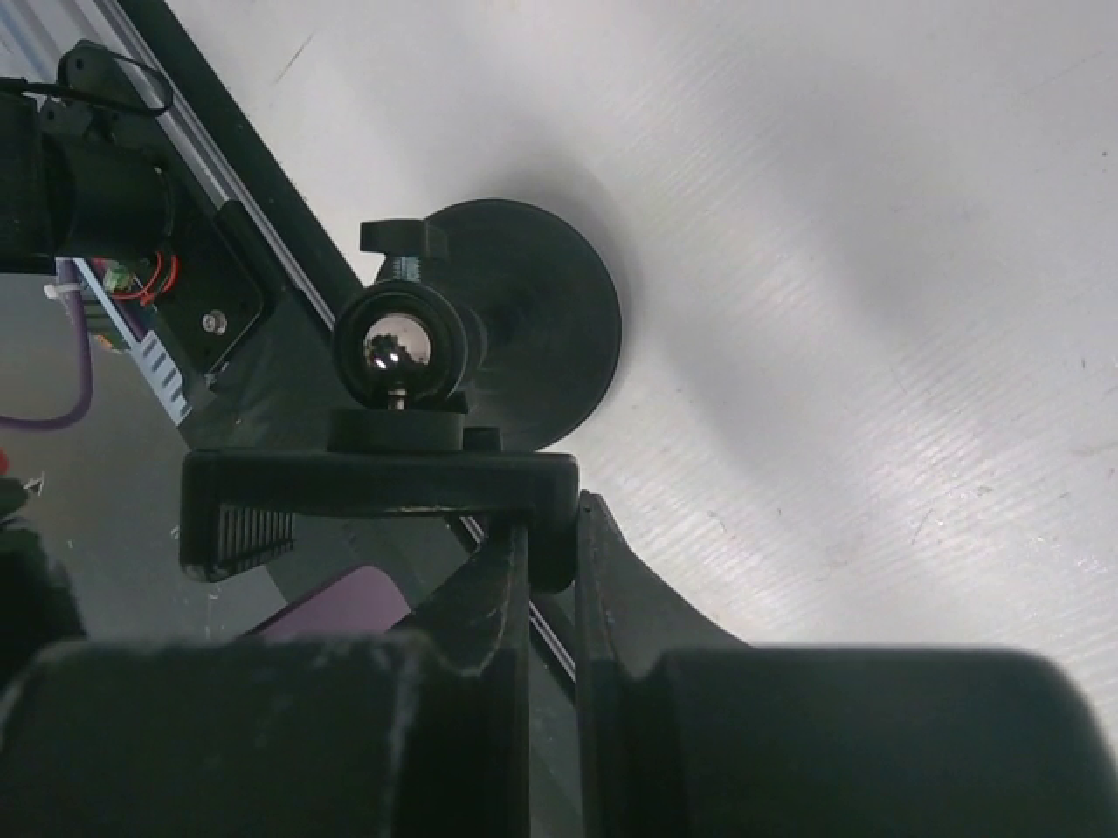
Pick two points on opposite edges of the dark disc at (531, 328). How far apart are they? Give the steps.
Real size ≈ 10.9 cm
Edge pixels: (490, 199), (566, 434)
Size in the image = sqrt((566 - 490)^2 + (434 - 199)^2) = 247 px
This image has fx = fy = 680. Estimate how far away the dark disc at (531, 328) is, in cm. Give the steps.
Depth = focal length * real size / size in the image = 680 * 10.9 / 247 = 30.0 cm
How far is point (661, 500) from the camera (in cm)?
31.0
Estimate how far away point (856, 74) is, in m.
0.25
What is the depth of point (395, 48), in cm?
32.5
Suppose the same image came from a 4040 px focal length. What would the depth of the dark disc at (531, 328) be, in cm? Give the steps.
Depth = focal length * real size / size in the image = 4040 * 10.9 / 247 = 178.3 cm
